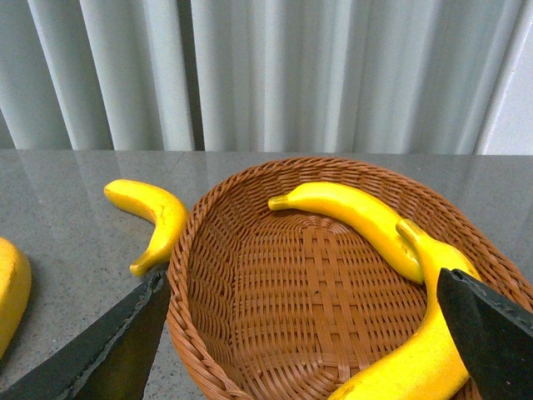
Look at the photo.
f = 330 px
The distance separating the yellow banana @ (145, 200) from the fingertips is 12.8 in.
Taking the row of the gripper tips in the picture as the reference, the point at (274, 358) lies below it.
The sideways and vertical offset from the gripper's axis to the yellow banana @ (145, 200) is 6.0 in to the left and 4.7 in down.
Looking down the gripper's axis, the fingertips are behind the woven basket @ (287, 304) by 4.9 in.
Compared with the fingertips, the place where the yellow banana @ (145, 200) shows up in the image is higher.
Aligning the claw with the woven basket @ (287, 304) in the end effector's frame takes 0.4 in to the right and 5.7 in down.
